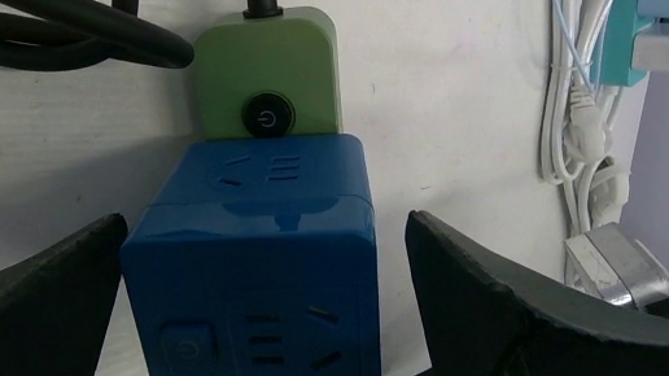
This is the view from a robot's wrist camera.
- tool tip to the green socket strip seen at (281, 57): 5 cm.
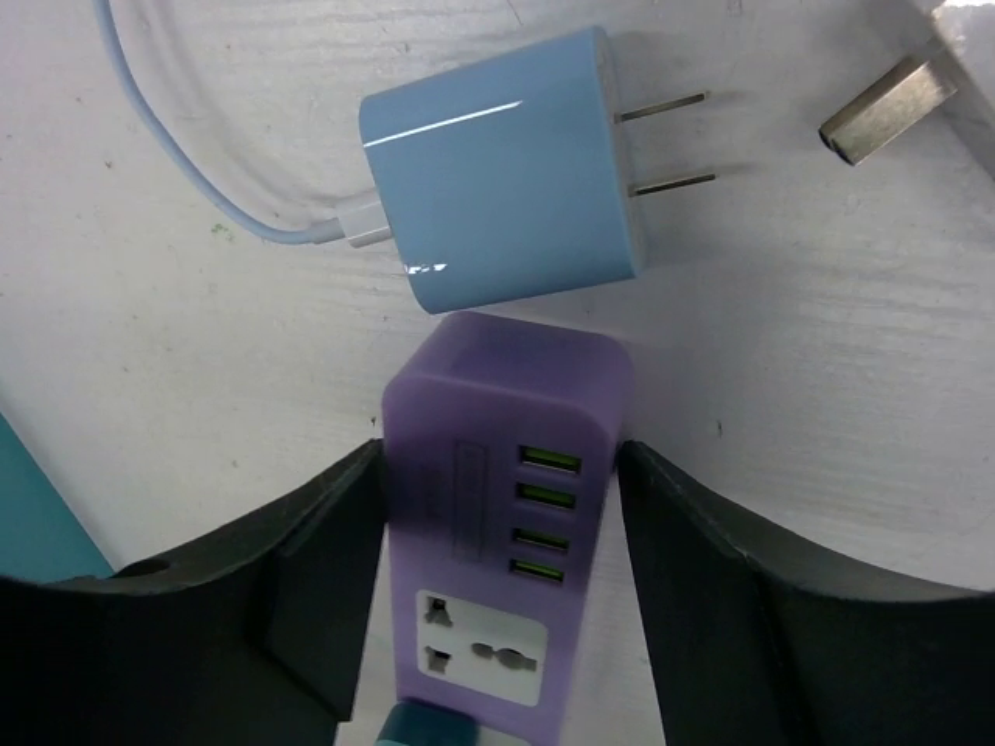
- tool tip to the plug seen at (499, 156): 7 cm.
